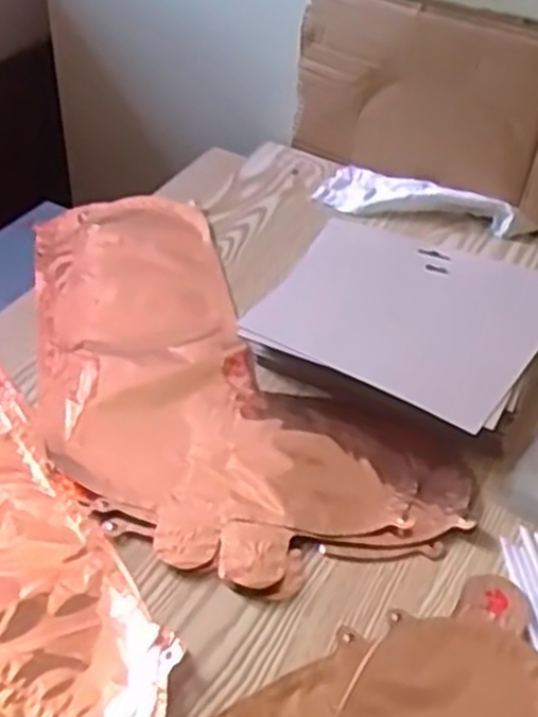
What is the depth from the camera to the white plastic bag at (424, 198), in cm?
80.8
